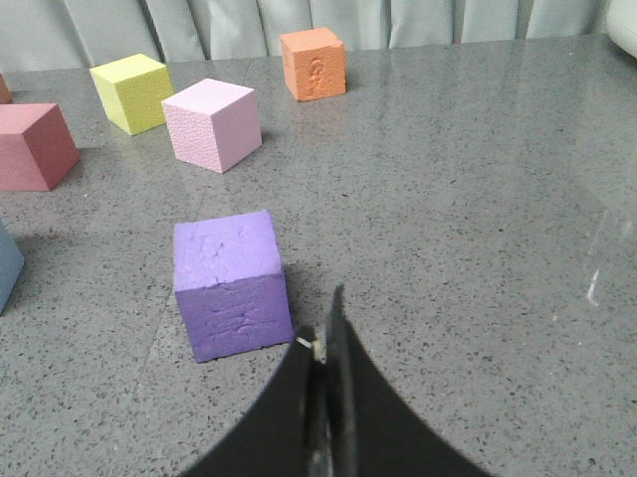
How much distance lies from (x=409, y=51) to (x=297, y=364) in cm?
66.3

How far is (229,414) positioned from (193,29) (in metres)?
0.584

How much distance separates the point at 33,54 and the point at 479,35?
0.638m

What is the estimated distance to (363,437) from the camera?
7.0 centimetres

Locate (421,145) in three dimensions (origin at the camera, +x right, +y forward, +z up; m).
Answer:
(0.103, 0.475, 0.079)

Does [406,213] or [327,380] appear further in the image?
[406,213]

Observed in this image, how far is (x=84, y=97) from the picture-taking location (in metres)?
0.626

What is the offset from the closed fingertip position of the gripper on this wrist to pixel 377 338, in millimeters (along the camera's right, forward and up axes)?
(35, 180, -35)

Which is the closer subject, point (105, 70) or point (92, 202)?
point (92, 202)

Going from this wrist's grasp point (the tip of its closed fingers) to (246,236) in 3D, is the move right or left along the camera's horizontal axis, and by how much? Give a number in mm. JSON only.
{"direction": "left", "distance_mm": 44}

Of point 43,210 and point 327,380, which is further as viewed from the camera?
point 43,210

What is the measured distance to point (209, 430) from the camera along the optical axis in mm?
257

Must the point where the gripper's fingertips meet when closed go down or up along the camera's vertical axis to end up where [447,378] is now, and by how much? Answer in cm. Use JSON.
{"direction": "down", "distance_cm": 5.1}

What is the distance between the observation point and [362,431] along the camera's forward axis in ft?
0.234

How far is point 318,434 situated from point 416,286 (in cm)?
24.9

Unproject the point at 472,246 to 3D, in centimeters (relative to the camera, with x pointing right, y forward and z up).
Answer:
(11.3, 35.5, -1.4)

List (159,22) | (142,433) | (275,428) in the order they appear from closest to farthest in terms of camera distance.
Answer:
(275,428) → (142,433) → (159,22)

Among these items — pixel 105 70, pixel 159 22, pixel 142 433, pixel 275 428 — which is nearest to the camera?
pixel 275 428

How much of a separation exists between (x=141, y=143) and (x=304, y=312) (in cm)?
30.4

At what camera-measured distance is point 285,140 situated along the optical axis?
0.503 m

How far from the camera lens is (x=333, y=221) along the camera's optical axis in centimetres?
39.0

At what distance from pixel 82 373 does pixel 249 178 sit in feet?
0.719

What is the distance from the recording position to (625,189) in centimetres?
39.6

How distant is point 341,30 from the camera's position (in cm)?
69.0

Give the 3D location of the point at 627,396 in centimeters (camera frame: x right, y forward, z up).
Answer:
(16.2, 25.6, -8.8)

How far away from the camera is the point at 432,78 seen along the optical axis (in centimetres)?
60.2

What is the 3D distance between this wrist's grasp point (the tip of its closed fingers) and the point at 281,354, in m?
0.182
